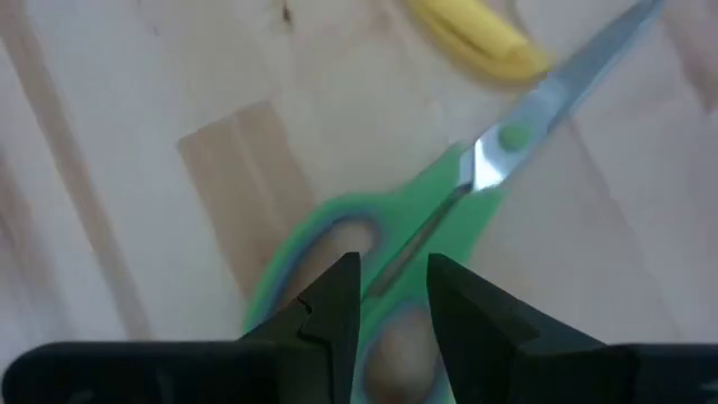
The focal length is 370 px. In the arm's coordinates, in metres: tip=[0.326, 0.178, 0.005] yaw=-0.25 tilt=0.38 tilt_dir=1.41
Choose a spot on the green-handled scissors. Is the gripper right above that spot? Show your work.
Green-handled scissors: pixel (370, 240)
Spot straight below the gripper: (392, 260)
Offset right in the picture ≈ -0.008 m
Offset up in the picture ≈ 0.007 m
Picture right, in the arm's axes = (cos(yaw), sin(yaw)) = (cos(-0.25), sin(-0.25)) = (0.969, -0.247)
Picture up, in the arm's axes = (-sin(yaw), cos(yaw)) = (0.247, 0.969)
Move = offset right × picture right + offset up × picture up = -0.008 × (0.969, -0.247) + 0.007 × (0.247, 0.969) = (-0.006, 0.009) m
New position = tip + move = (0.326, 0.178) + (-0.006, 0.009) = (0.320, 0.187) m
Length of the move = √((-0.006)² + 0.009²) = 0.011 m
Lined up (within 0.02 m)? 0.011 < 0.02, so yes
